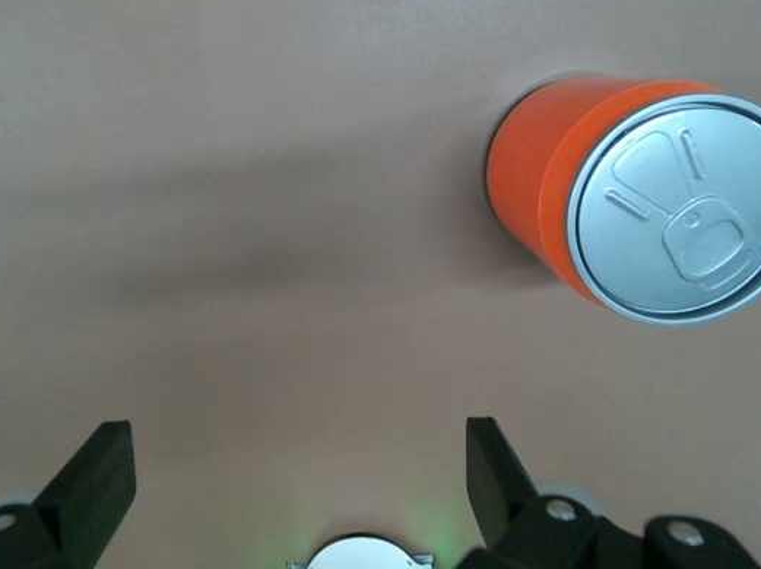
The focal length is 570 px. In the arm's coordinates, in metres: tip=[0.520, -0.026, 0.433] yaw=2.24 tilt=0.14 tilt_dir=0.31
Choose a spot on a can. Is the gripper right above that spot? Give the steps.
Can: at (653, 190)
Going straight down, the gripper lands at: (343, 176)
Offset right in the image: about 0.216 m
Offset up in the image: about 0.024 m, after correcting for the viewing angle (in raw pixels, the point is below the landing spot)
Image right, in the arm's axes = (cos(yaw), sin(yaw)) = (cos(2.24), sin(2.24)) = (-0.620, 0.784)
Image up, in the arm's axes = (-sin(yaw), cos(yaw)) = (-0.784, -0.620)
Move = offset right * image right + offset up * image up = 0.216 * (-0.620, 0.784) + 0.024 * (-0.784, -0.620) = (-0.153, 0.154) m
Target = tip + move = (0.520, -0.026) + (-0.153, 0.154) = (0.367, 0.128) m
Distance to move = sqrt((-0.153)^2 + 0.154^2) = 0.217 m
Lined up (within 0.02 m)? 0.217 >= 0.02, so no
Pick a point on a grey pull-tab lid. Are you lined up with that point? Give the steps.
Grey pull-tab lid: at (682, 207)
Going straight down, the gripper lands at: (343, 176)
Offset right in the image: about 0.238 m
Offset up in the image: about 0.012 m, after correcting for the viewing angle (in raw pixels, the point is below the landing spot)
Image right, in the arm's axes = (cos(yaw), sin(yaw)) = (cos(2.24), sin(2.24)) = (-0.620, 0.784)
Image up, in the arm's axes = (-sin(yaw), cos(yaw)) = (-0.784, -0.620)
Move = offset right * image right + offset up * image up = 0.238 * (-0.620, 0.784) + 0.012 * (-0.784, -0.620) = (-0.157, 0.179) m
Target = tip + move = (0.520, -0.026) + (-0.157, 0.179) = (0.363, 0.153) m
Distance to move = sqrt((-0.157)^2 + 0.179^2) = 0.238 m
Lined up (within 0.02 m)? 0.238 >= 0.02, so no
